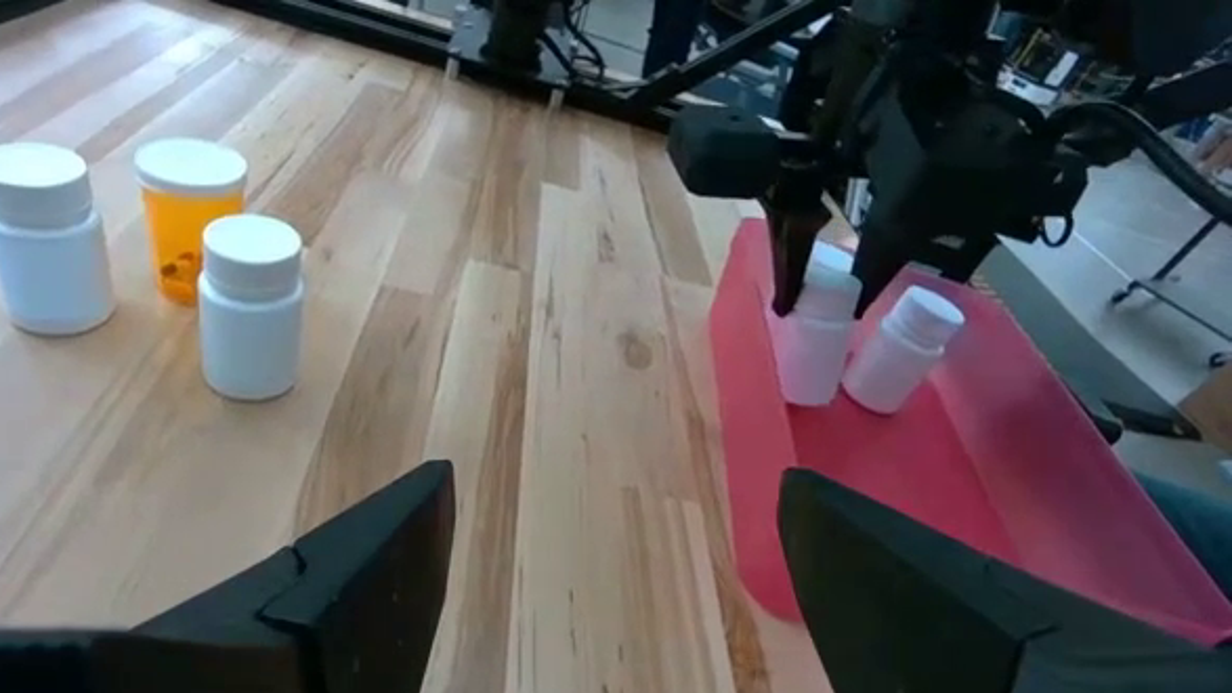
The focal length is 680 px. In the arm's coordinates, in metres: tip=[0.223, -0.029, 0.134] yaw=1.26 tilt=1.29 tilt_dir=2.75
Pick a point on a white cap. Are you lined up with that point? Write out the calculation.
White cap: at (192, 166)
Where the gripper would land if lowered vertically: below the image
Error right in the image: about -0.165 m
Error up in the image: about 0.219 m
Image right, in the arm's axes = (cos(yaw), sin(yaw)) = (cos(1.26), sin(1.26)) = (0.306, 0.952)
Image up, in the arm's axes = (-sin(yaw), cos(yaw)) = (-0.952, 0.306)
Move = error right * image right + error up * image up = -0.165 * (0.306, 0.952) + 0.219 * (-0.952, 0.306) = (-0.259, -0.090) m
Goal = tip + move = (0.223, -0.029) + (-0.259, -0.090) = (-0.036, -0.119) m
Distance to move = sqrt((-0.259)^2 + (-0.090)^2) = 0.274 m
Lined up (within 0.02 m)? 0.274 >= 0.02, so no
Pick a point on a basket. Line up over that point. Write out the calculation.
Basket: at (754, 452)
Where the gripper would land if lowered vertically: below the image
Error right in the image: about 0.107 m
Error up in the image: about 0.153 m
Image right, in the arm's axes = (cos(yaw), sin(yaw)) = (cos(1.26), sin(1.26)) = (0.306, 0.952)
Image up, in the arm's axes = (-sin(yaw), cos(yaw)) = (-0.952, 0.306)
Move = error right * image right + error up * image up = 0.107 * (0.306, 0.952) + 0.153 * (-0.952, 0.306) = (-0.113, 0.149) m
Goal = tip + move = (0.223, -0.029) + (-0.113, 0.149) = (0.110, 0.120) m
Distance to move = sqrt((-0.113)^2 + 0.149^2) = 0.187 m
Already lined up (within 0.02 m)? 0.187 >= 0.02, so no
